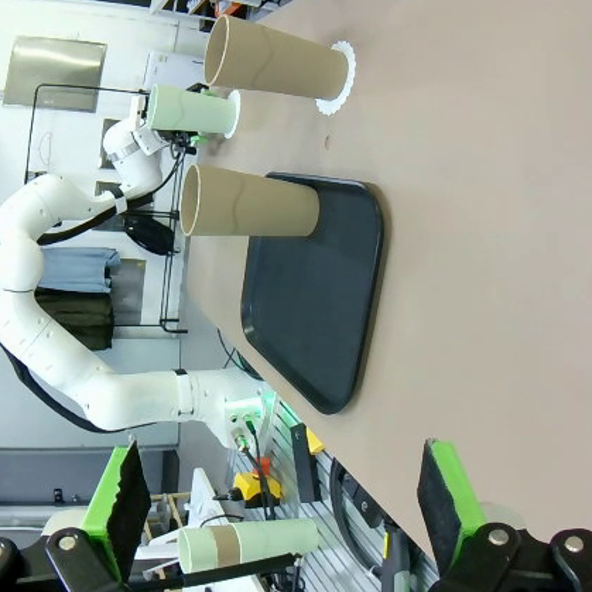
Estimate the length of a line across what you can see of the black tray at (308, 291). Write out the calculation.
Actual span ≈ 26.4 cm
Edge pixels: (295, 387), (325, 179)
Span in the image = sqrt((325 - 295)^2 + (387 - 179)^2) = 210 px
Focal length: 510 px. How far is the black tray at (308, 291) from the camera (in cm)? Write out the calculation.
Distance = focal length * actual span / span in the image = 510 * 26.4 / 210 = 64.1 cm
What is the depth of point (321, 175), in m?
0.62
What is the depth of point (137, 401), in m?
0.99
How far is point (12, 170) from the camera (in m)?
3.71
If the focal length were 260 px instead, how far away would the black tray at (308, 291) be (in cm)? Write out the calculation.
Distance = focal length * actual span / span in the image = 260 * 26.4 / 210 = 32.7 cm
